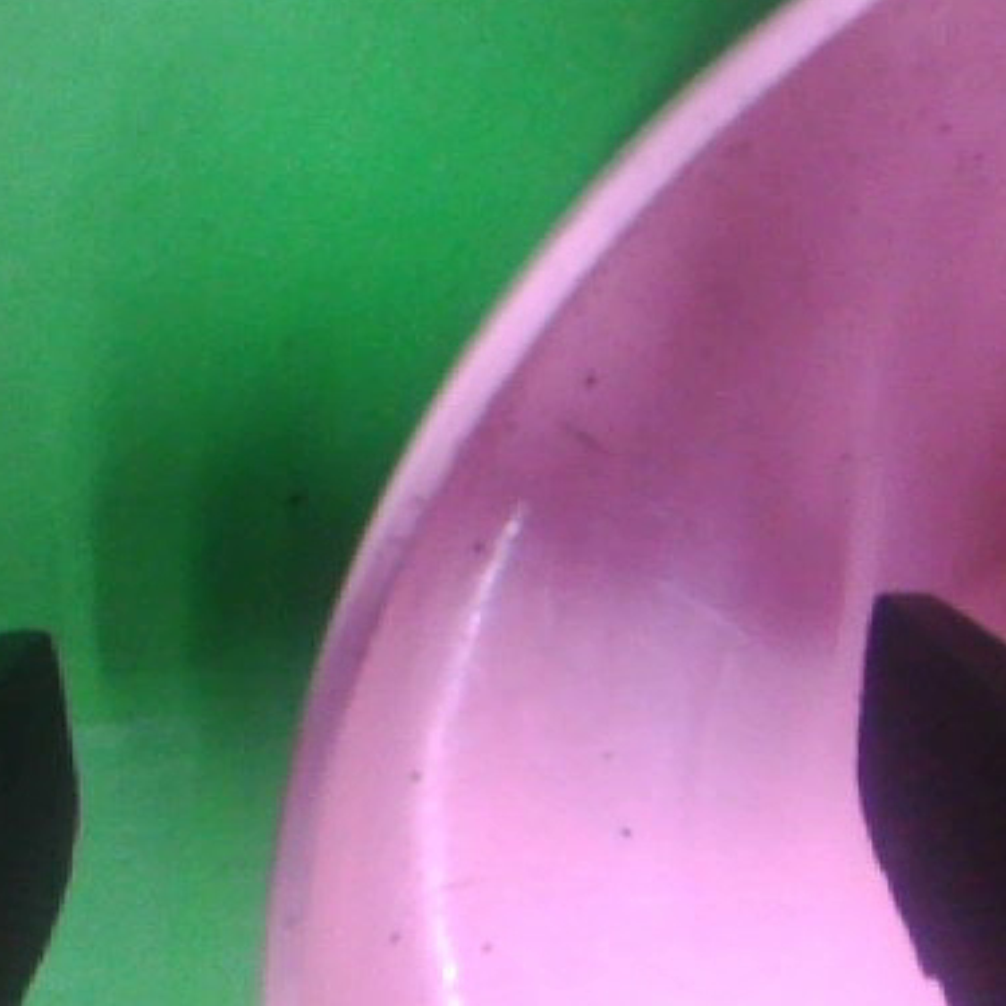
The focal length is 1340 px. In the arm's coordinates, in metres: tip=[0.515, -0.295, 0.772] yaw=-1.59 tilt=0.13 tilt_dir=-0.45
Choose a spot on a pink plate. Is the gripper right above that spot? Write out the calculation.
Pink plate: pixel (653, 653)
Going straight down, the gripper lands at: (435, 680)
Offset right in the image ≈ 0.020 m
Offset up in the image ≈ 0.002 m
Image right, in the arm's axes = (cos(yaw), sin(yaw)) = (cos(-1.59), sin(-1.59)) = (-0.019, -1.000)
Image up, in the arm's axes = (-sin(yaw), cos(yaw)) = (1.000, -0.019)
Move = offset right × image right + offset up × image up = 0.020 × (-0.019, -1.000) + 0.002 × (1.000, -0.019) = (0.002, -0.020) m
New position = tip + move = (0.515, -0.295) + (0.002, -0.020) = (0.517, -0.315) m
Distance to move = √(0.002² + (-0.020)²) = 0.02010 m
Lined up (within 0.02 m)? 0.02010 ≥ 0.02, so no
